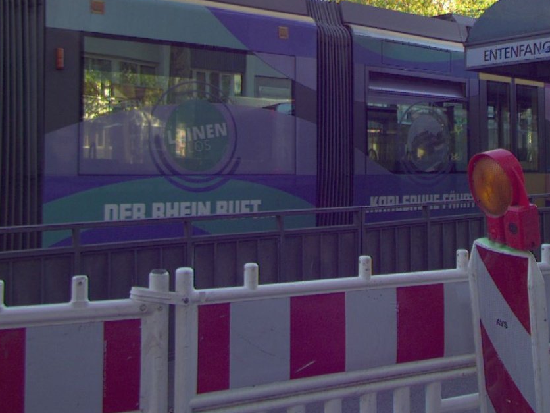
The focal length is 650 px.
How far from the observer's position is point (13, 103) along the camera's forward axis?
565cm

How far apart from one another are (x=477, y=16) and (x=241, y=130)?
3.18 m

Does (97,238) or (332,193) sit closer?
(97,238)

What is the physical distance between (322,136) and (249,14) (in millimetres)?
1555

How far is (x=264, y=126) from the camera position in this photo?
6.98m

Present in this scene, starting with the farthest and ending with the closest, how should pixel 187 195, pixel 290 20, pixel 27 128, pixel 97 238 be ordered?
1. pixel 290 20
2. pixel 187 195
3. pixel 97 238
4. pixel 27 128

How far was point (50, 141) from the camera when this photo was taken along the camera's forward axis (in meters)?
5.83

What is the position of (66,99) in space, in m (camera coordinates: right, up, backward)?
(-1.82, 0.91, -5.74)

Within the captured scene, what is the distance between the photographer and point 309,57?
7270mm

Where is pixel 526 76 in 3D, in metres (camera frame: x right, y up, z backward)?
(3.50, 1.73, -8.70)

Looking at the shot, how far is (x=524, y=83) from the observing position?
30.5 ft

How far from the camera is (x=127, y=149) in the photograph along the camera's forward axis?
6196 mm

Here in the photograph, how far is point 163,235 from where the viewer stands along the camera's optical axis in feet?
20.8

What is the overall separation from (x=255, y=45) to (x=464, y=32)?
105 inches

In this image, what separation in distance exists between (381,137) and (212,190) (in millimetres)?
2215

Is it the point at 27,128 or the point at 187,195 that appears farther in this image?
the point at 187,195

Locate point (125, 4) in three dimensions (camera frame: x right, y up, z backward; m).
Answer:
(-1.40, 1.84, -6.05)

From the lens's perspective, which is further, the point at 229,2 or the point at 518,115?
the point at 518,115

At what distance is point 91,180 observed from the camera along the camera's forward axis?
19.8 feet

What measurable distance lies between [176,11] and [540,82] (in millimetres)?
6036

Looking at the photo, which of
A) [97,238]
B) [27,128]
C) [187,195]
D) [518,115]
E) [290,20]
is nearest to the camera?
[27,128]

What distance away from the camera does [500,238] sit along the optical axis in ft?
19.5

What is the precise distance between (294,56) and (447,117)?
8.13ft
